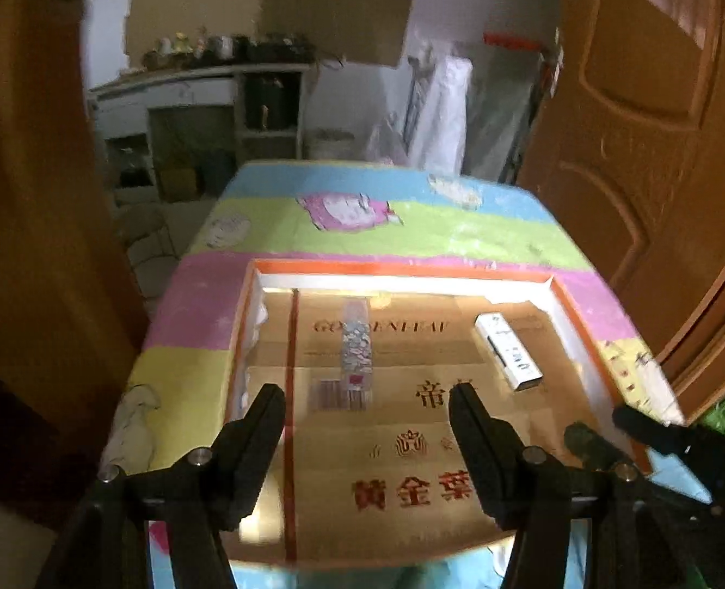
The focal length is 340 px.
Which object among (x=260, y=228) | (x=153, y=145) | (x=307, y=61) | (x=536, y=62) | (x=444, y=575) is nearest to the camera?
(x=444, y=575)

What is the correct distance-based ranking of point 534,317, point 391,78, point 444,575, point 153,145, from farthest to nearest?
1. point 391,78
2. point 153,145
3. point 534,317
4. point 444,575

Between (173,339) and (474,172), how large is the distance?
1633 mm

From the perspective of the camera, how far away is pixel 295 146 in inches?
61.99

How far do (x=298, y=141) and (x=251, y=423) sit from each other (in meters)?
1.71

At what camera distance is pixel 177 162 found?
1.54m

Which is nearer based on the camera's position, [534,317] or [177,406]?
[177,406]

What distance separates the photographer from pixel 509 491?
6.5cm

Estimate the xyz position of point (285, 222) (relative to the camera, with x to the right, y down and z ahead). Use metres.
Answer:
(-0.091, -0.085, 0.384)

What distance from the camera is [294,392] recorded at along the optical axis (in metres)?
0.21

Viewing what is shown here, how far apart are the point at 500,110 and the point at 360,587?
1.70 metres

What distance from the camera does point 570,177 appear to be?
0.79m

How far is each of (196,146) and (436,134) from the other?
1252mm

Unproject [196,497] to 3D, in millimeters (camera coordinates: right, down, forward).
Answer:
(-38, 45, 59)

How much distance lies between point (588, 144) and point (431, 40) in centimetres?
147.0

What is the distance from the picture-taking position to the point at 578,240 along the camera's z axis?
764 mm

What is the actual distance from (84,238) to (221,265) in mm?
158

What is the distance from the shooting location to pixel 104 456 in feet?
0.51

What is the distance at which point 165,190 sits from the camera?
1.57 metres

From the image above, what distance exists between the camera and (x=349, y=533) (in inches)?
6.10

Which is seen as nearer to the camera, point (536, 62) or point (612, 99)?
point (612, 99)

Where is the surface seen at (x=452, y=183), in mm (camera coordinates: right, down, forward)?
(154, -192, 539)
